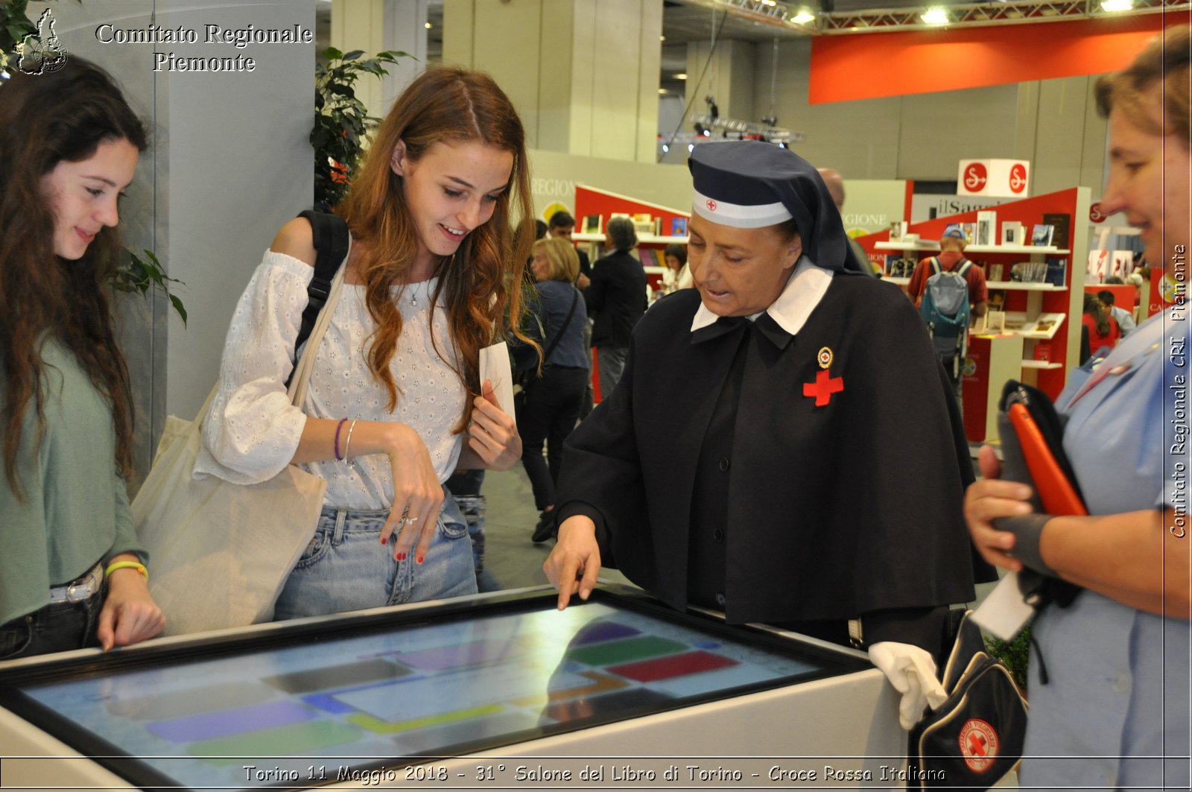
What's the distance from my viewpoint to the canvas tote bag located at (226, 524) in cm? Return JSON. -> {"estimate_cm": 282}
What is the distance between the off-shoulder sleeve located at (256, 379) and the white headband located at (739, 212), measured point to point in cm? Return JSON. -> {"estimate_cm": 80}
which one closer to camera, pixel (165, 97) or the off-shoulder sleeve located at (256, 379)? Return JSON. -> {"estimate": "off-shoulder sleeve located at (256, 379)"}
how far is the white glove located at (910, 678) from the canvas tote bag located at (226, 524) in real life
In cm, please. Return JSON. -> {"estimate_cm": 109}
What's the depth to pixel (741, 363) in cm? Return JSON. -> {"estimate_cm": 288}
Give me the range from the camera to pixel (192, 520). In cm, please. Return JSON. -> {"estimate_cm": 284}
